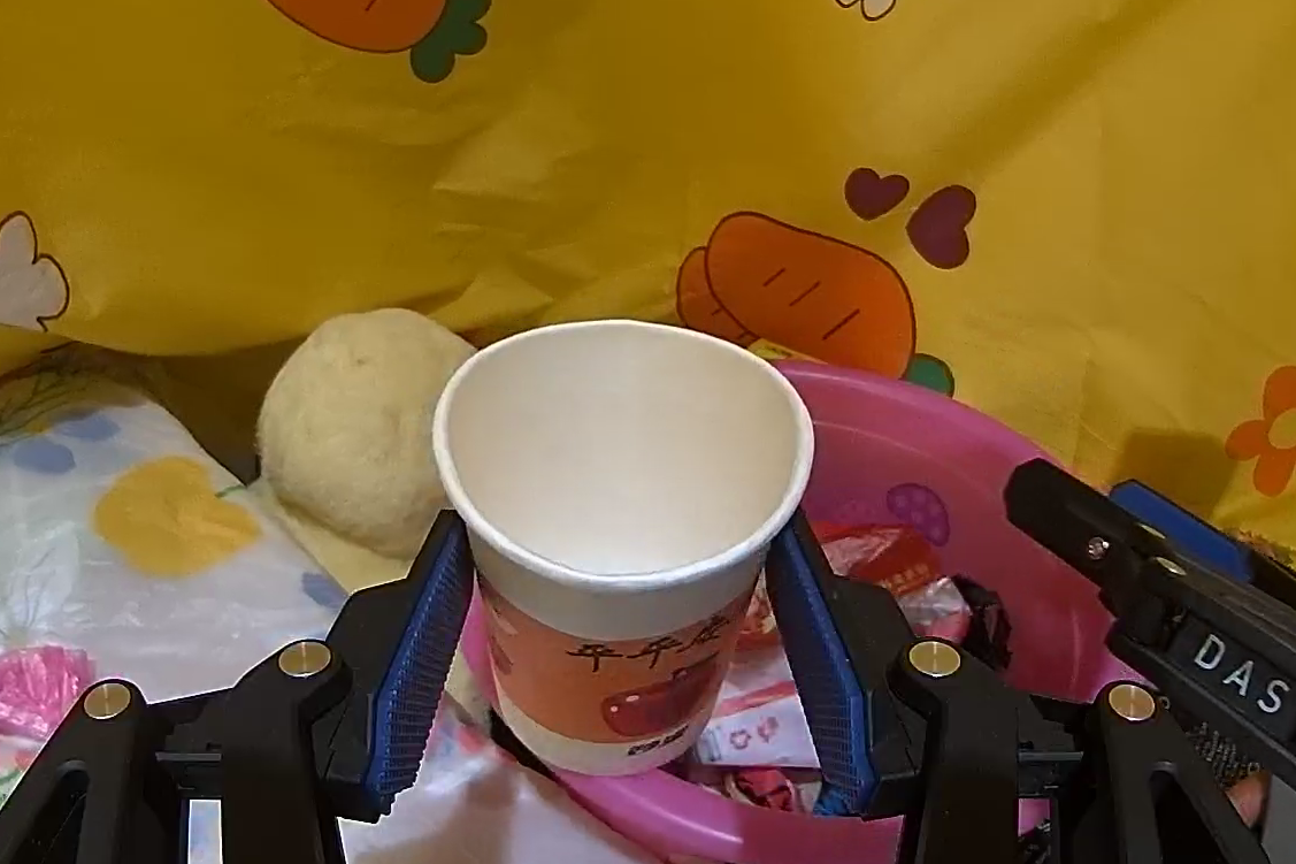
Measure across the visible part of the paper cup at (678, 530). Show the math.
Physical span ≈ 5.2 cm
Endpoints: (477, 577), (801, 503)
Span in pixels = √((801 − 477)² + (577 − 503)²) = 332 px
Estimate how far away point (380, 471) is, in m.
0.320
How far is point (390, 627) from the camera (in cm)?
8.4
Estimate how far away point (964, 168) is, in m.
0.341
